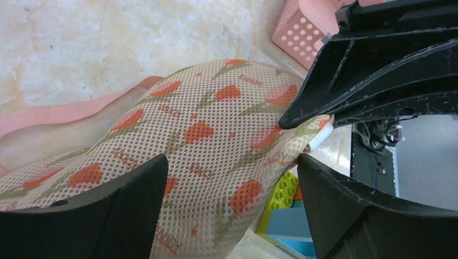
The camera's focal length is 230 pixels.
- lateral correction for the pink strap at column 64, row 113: left
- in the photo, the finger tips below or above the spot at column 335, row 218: above
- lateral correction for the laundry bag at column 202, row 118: left
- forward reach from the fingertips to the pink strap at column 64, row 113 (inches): 3.1
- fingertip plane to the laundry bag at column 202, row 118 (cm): 4.6
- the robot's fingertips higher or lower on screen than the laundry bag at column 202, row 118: lower
